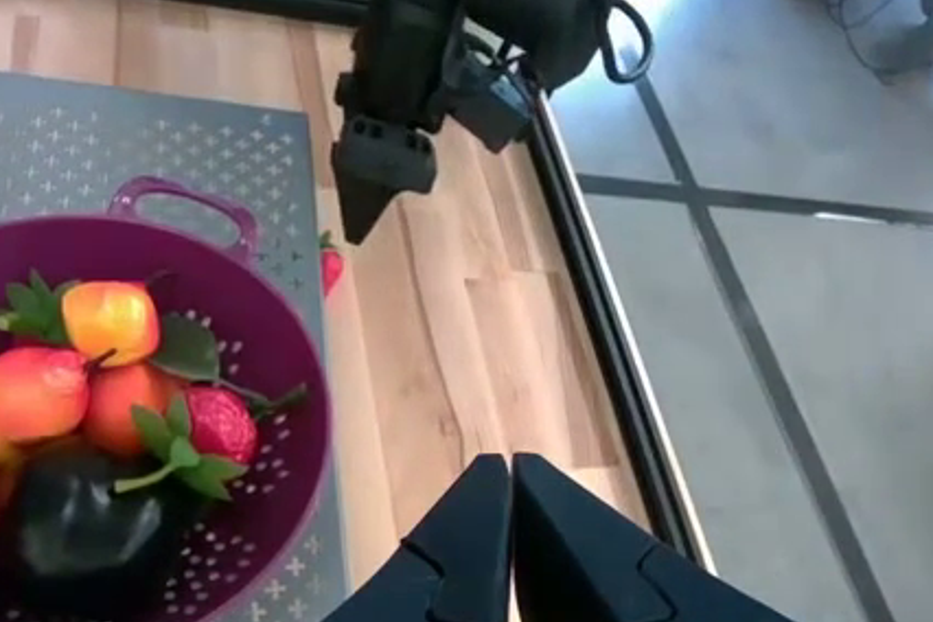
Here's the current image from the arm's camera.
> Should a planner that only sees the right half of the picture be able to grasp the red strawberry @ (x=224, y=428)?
No
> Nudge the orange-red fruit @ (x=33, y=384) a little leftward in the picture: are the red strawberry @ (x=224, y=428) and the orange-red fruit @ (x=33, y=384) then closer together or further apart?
Further apart
